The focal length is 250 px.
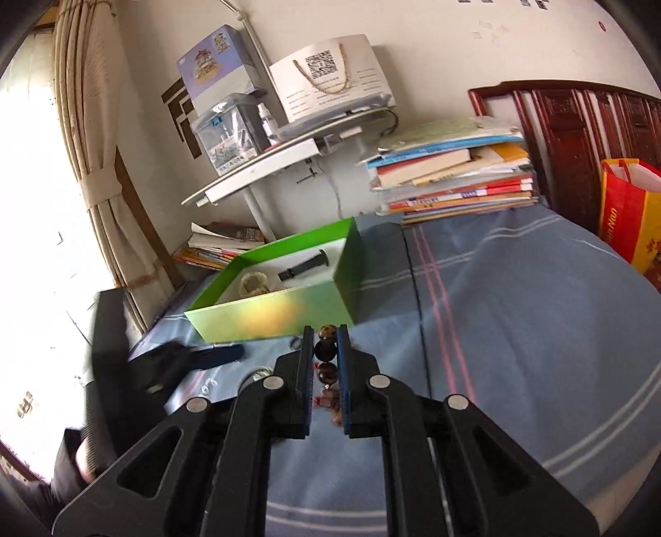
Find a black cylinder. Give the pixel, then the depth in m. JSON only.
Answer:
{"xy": [303, 266], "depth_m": 0.476}

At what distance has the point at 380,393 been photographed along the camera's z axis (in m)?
0.070

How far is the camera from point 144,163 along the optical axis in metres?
0.642

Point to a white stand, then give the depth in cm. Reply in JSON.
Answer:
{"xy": [256, 169], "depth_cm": 41.2}

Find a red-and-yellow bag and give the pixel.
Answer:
(628, 215)

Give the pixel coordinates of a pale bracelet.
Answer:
(252, 283)

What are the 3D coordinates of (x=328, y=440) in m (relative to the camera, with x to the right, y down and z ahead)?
(0.001, 0.151, 0.188)

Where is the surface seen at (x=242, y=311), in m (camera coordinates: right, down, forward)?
(-0.117, 0.059, 0.336)

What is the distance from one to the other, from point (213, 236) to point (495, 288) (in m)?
0.669

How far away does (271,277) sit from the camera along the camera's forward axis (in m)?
0.512

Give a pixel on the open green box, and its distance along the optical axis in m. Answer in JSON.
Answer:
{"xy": [288, 305], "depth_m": 0.312}

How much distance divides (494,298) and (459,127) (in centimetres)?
35.2

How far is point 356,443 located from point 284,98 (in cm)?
63.3

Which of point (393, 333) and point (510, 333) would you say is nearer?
point (510, 333)

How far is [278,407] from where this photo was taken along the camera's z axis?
0.229ft

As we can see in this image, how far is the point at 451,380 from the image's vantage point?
0.192 metres

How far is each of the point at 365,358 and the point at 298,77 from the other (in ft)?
1.916

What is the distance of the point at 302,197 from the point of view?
725mm

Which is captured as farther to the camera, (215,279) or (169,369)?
(215,279)

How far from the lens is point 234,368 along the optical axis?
326mm

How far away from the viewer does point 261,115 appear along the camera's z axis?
0.500 meters

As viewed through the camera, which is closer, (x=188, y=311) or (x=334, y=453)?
(x=334, y=453)
